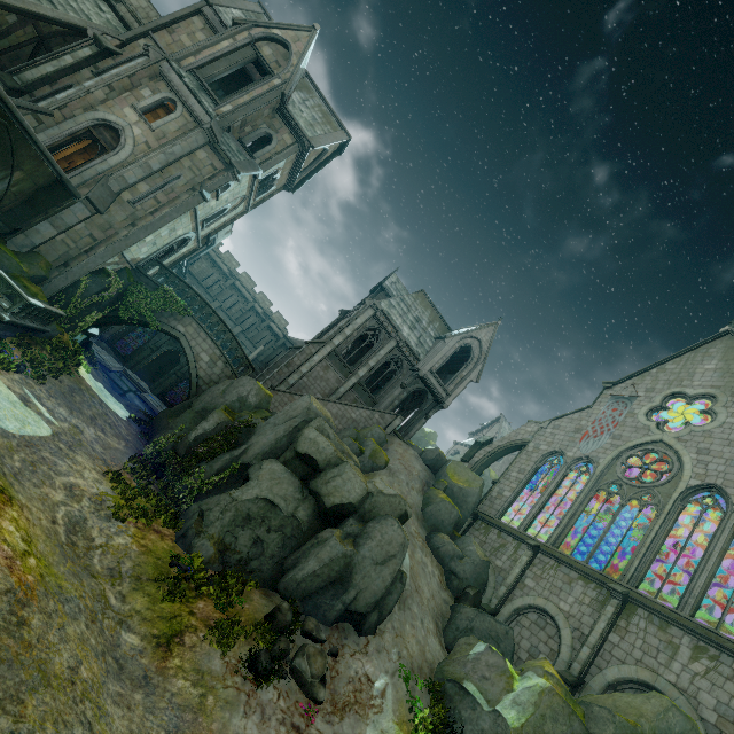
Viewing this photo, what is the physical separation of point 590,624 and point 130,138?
32292mm

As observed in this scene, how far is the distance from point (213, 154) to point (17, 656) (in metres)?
22.4

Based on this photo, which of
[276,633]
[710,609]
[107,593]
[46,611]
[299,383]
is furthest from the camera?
[710,609]

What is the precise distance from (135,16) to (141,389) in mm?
26882

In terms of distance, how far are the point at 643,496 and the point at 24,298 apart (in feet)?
99.8

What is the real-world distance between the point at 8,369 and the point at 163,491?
24.5 feet

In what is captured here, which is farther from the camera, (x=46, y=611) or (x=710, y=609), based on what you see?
(x=710, y=609)

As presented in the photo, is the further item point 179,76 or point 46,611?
point 179,76

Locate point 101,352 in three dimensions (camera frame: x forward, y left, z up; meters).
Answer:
(31.17, 22.55, 1.22)

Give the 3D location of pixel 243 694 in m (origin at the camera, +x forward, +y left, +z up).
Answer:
(9.20, 3.09, -8.20)

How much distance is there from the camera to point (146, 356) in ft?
119

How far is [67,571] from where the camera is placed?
8391 millimetres

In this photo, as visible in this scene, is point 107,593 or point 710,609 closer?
point 107,593

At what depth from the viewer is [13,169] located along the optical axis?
13258mm

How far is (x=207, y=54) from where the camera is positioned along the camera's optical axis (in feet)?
65.7

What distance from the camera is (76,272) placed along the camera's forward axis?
17.6 m

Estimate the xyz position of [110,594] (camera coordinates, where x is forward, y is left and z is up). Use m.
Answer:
(9.33, 6.52, -5.79)

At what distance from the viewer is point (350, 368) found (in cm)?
3027

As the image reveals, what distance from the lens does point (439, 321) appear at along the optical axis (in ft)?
120

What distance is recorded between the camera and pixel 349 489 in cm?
1539

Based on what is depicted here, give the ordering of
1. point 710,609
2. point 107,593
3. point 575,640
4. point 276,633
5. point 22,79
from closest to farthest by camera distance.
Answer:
1. point 107,593
2. point 276,633
3. point 575,640
4. point 22,79
5. point 710,609

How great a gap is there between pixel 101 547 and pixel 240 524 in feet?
15.5

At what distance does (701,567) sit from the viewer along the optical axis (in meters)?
16.0
